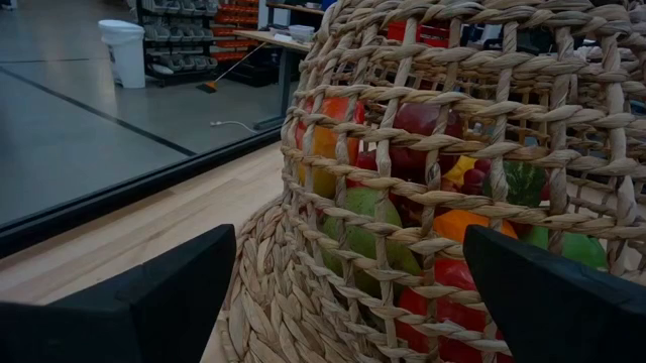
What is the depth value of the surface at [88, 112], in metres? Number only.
2.864
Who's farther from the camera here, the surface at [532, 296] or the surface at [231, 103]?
surface at [231, 103]
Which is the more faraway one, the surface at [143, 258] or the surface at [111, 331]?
surface at [143, 258]
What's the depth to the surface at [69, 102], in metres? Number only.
3.000
